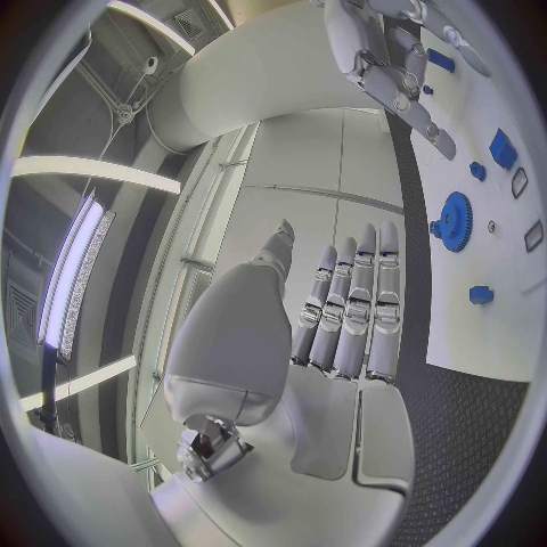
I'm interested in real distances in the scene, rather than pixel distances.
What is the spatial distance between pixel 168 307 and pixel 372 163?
259.6cm

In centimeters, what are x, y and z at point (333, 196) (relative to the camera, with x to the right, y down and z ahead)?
(41.2, -45.6, 101.7)

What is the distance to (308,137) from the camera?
118.0 centimetres

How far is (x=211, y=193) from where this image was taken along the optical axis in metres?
2.006

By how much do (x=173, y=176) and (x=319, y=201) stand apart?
2.058 meters

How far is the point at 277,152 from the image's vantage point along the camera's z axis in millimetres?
1246

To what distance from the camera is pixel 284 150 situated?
1.225m

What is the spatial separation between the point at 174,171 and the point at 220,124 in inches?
38.72

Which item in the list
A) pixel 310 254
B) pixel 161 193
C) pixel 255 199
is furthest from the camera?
pixel 161 193

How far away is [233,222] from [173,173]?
1502mm

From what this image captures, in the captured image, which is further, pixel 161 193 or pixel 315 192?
pixel 161 193

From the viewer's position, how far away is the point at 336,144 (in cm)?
108.4

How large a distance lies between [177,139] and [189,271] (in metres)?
1.473

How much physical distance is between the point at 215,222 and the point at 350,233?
5.174 ft

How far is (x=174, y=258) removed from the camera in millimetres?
1784

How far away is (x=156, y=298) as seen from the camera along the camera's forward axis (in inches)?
63.87

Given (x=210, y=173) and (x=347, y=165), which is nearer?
(x=347, y=165)

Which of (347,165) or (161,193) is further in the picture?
(161,193)

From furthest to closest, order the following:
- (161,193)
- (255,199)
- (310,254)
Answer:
(161,193), (255,199), (310,254)

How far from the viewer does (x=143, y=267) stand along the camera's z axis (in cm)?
158.9

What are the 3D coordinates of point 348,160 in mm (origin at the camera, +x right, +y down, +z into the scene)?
(577, -741, 1032)

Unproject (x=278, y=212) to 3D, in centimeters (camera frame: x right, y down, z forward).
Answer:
(1.9, -38.0, 112.6)

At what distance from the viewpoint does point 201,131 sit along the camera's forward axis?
1.423 m
